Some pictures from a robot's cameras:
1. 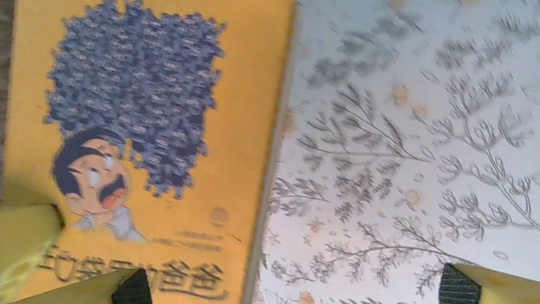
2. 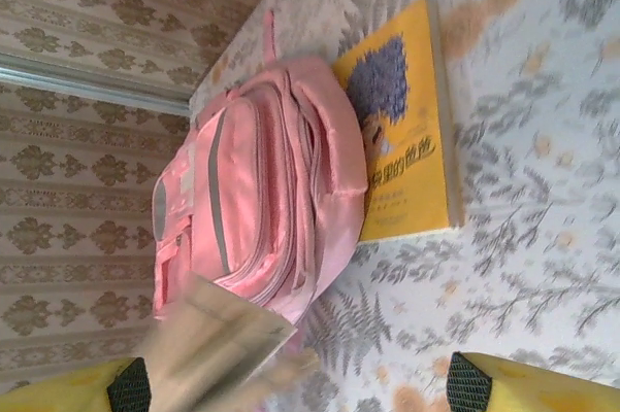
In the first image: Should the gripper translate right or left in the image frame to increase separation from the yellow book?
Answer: right
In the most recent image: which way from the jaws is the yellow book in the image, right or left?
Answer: right
